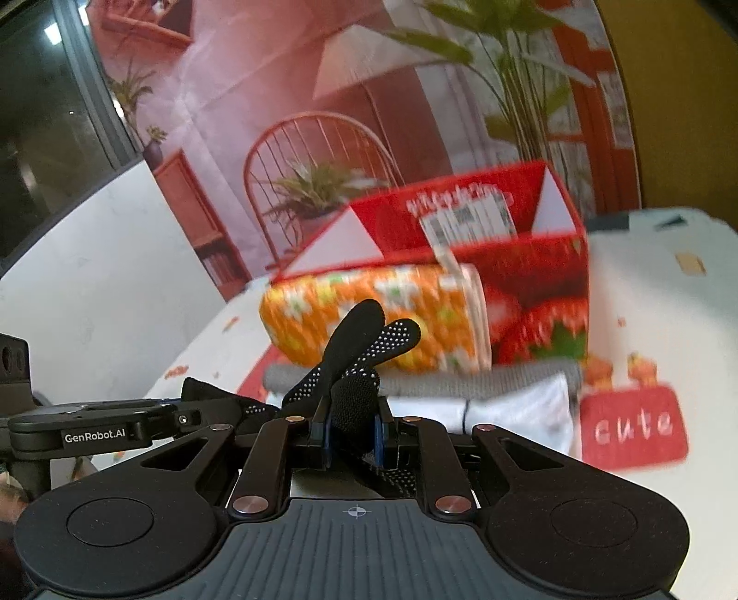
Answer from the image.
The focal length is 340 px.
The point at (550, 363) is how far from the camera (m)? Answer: ~0.236 meters
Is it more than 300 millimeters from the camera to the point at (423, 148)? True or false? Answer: True
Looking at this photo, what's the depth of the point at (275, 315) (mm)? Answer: ~310 millimeters
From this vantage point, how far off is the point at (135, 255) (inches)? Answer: ~42.5 inches
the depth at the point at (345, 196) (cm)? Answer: ~74.6 centimeters
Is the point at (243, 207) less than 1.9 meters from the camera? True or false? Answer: True
